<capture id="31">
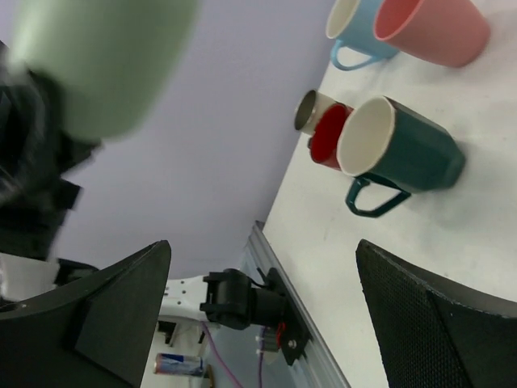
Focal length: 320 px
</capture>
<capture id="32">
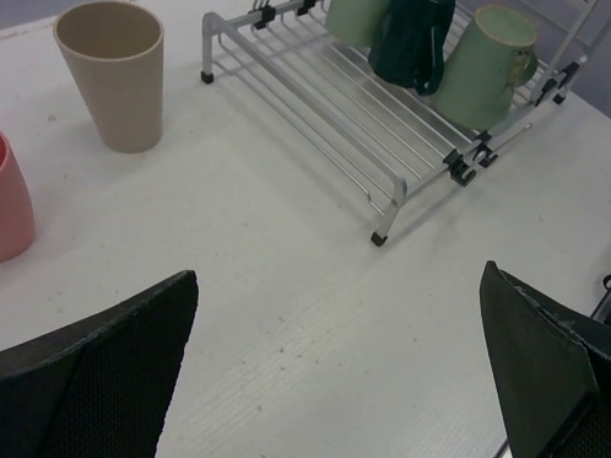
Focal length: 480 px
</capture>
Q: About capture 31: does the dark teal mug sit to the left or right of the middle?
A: Right
